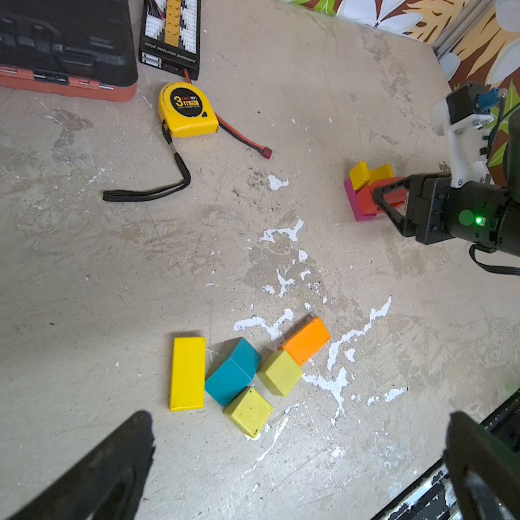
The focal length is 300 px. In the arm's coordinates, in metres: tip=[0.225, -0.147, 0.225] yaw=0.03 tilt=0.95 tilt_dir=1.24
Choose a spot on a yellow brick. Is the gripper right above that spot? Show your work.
Yellow brick: pixel (187, 372)
Going straight down, the gripper lands at: (195, 411)
Error right in the picture ≈ -0.010 m
Error up in the picture ≈ 0.029 m
Picture right, in the arm's axes = (cos(yaw), sin(yaw)) = (cos(0.03), sin(0.03)) = (1.000, 0.030)
Picture up, in the arm's axes = (-sin(yaw), cos(yaw)) = (-0.030, 1.000)
Move = error right × picture right + error up × picture up = -0.010 × (1.000, 0.030) + 0.029 × (-0.030, 1.000) = (-0.011, 0.029) m
Goal = tip + move = (0.225, -0.147) + (-0.011, 0.029) = (0.214, -0.118) m
Distance to move = √((-0.011)² + 0.029²) = 0.031 m
Lined up (within 0.02 m)? 0.031 ≥ 0.02, so no
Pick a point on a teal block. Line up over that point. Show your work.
Teal block: pixel (233, 371)
Going straight down, the gripper lands at: (195, 411)
Error right in the picture ≈ 0.028 m
Error up in the picture ≈ 0.030 m
Picture right, in the arm's axes = (cos(yaw), sin(yaw)) = (cos(0.03), sin(0.03)) = (1.000, 0.030)
Picture up, in the arm's axes = (-sin(yaw), cos(yaw)) = (-0.030, 1.000)
Move = error right × picture right + error up × picture up = 0.028 × (1.000, 0.030) + 0.030 × (-0.030, 1.000) = (0.027, 0.031) m
Goal = tip + move = (0.225, -0.147) + (0.027, 0.031) = (0.252, -0.116) m
Distance to move = √(0.027² + 0.031²) = 0.041 m
Lined up before moving (within 0.02 m)? 0.041 ≥ 0.02, so no
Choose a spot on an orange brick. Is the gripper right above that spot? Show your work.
Orange brick: pixel (306, 340)
Going straight down, the gripper lands at: (195, 411)
Error right in the picture ≈ 0.109 m
Error up in the picture ≈ 0.063 m
Picture right, in the arm's axes = (cos(yaw), sin(yaw)) = (cos(0.03), sin(0.03)) = (1.000, 0.030)
Picture up, in the arm's axes = (-sin(yaw), cos(yaw)) = (-0.030, 1.000)
Move = error right × picture right + error up × picture up = 0.109 × (1.000, 0.030) + 0.063 × (-0.030, 1.000) = (0.107, 0.066) m
Goal = tip + move = (0.225, -0.147) + (0.107, 0.066) = (0.332, -0.081) m
Distance to move = √(0.107² + 0.066²) = 0.126 m
Lined up (within 0.02 m)? 0.126 ≥ 0.02, so no
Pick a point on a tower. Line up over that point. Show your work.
Tower: pixel (363, 192)
Going straight down, the gripper lands at: (195, 411)
Error right in the picture ≈ 0.191 m
Error up in the picture ≈ 0.253 m
Picture right, in the arm's axes = (cos(yaw), sin(yaw)) = (cos(0.03), sin(0.03)) = (1.000, 0.030)
Picture up, in the arm's axes = (-sin(yaw), cos(yaw)) = (-0.030, 1.000)
Move = error right × picture right + error up × picture up = 0.191 × (1.000, 0.030) + 0.253 × (-0.030, 1.000) = (0.183, 0.259) m
Goal = tip + move = (0.225, -0.147) + (0.183, 0.259) = (0.408, 0.112) m
Distance to move = √(0.183² + 0.259²) = 0.317 m
Lined up before moving (within 0.02 m)? 0.317 ≥ 0.02, so no
